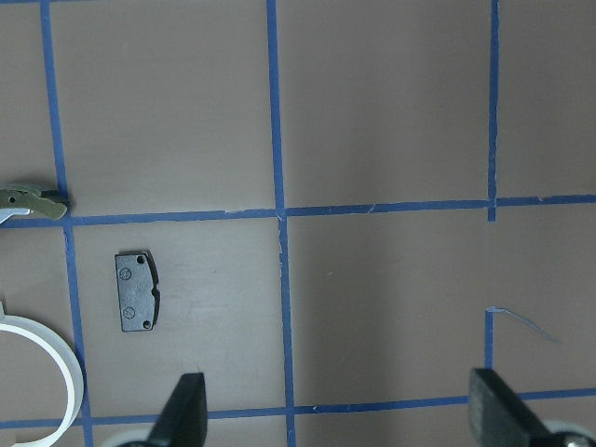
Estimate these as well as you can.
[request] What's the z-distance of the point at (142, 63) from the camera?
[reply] Approximately 465 mm
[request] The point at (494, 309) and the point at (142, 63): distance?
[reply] Approximately 487 mm
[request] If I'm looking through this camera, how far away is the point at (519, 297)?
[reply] Approximately 511 mm
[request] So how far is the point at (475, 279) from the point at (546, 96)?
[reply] Approximately 222 mm
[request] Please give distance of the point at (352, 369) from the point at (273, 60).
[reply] Approximately 366 mm
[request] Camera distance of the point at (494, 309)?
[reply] Approximately 512 mm
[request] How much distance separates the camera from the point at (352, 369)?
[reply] Approximately 514 mm
